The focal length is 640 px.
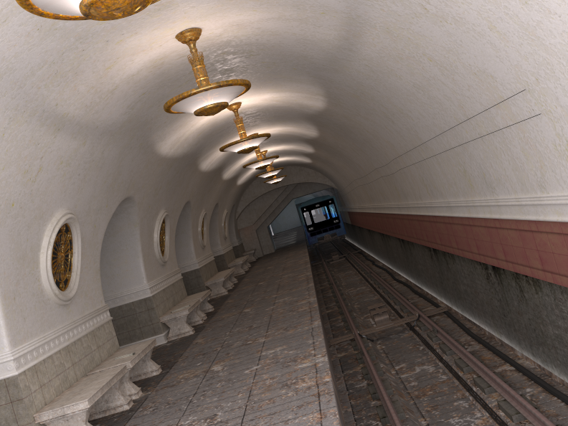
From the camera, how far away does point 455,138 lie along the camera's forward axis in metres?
7.95

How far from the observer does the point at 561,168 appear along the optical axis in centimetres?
540

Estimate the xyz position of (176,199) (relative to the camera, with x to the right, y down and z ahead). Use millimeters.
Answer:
(-2604, -340, 15426)

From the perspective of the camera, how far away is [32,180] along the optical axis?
7.03 meters

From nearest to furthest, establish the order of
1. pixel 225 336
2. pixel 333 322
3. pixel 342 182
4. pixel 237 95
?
pixel 237 95 → pixel 225 336 → pixel 333 322 → pixel 342 182

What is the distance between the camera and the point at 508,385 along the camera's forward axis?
7.17 metres

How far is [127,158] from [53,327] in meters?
3.16

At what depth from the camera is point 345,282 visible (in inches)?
872

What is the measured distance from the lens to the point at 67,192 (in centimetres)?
820

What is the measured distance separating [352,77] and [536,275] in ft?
12.4

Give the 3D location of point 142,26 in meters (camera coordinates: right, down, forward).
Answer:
(-1.42, -1.87, 6.33)

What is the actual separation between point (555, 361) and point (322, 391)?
10.1 feet

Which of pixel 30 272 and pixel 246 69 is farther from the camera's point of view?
pixel 246 69

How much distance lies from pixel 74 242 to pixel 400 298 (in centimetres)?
838

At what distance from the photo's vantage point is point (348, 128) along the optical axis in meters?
13.6

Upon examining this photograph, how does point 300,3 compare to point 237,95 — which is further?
point 237,95

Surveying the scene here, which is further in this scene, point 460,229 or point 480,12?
point 460,229

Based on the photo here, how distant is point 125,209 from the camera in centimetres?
1190

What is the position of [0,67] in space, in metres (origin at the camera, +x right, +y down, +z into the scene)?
(-2.32, -1.20, 5.19)

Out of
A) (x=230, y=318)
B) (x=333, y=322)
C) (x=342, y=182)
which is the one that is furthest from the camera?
(x=342, y=182)

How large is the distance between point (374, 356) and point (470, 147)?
4.51 metres

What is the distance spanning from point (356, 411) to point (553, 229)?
3820mm

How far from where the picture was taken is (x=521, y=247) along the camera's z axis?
7.17m
